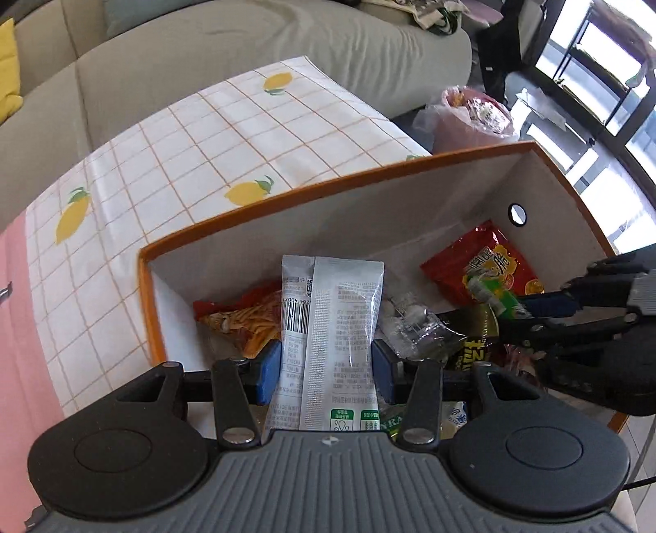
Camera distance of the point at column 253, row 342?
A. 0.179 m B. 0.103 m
A.
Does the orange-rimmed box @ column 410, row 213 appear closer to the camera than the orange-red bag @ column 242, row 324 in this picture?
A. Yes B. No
B.
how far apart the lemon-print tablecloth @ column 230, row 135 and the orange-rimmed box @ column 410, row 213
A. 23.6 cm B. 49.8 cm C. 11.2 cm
A.
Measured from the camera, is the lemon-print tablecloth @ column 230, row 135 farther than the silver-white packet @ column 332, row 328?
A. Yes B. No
A.
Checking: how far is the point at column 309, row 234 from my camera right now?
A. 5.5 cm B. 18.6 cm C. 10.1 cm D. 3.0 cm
B.
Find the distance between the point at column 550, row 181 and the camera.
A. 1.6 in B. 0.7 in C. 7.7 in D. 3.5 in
C.
